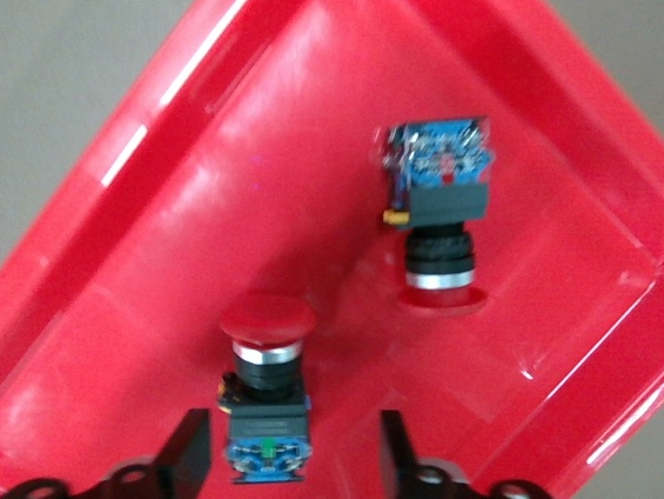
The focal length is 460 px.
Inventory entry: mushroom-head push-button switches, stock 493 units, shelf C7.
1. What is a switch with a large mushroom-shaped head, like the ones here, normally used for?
Stopping a machine in an emergency
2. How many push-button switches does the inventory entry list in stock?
493 units
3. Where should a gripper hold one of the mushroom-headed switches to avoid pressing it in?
Around the sides of its body
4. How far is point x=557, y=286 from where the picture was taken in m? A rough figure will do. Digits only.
0.22
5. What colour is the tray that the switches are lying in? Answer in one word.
Red
